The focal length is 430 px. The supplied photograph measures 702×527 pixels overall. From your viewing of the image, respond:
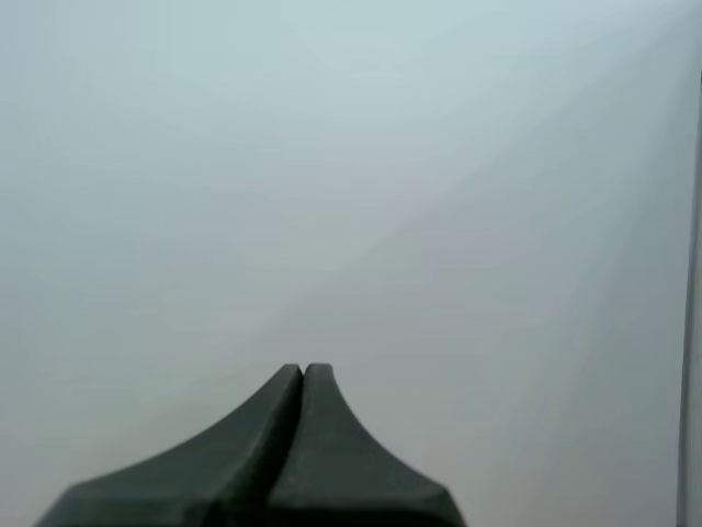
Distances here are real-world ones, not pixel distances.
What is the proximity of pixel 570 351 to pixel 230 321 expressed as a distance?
1.229 ft

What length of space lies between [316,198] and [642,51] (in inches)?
15.20

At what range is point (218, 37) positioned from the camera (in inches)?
16.89

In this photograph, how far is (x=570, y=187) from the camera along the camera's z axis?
0.457 meters

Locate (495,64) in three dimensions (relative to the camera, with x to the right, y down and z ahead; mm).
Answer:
(149, -215, 445)

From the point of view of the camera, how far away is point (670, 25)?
45.6 cm

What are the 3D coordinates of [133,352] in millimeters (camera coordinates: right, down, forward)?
(-233, 90, 447)

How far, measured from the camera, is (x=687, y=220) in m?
0.468

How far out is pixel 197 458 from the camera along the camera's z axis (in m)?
0.062

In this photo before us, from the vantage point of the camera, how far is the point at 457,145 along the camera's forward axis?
44.7cm

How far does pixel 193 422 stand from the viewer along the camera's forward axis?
17.94 inches

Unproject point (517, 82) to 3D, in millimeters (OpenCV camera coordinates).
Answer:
(173, -196, 447)

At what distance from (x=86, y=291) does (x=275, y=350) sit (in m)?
0.207

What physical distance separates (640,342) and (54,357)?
638mm

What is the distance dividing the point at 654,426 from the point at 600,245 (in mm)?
221

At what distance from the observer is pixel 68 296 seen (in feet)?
1.440

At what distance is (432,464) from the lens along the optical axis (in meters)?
0.475

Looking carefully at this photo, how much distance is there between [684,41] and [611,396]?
399 mm
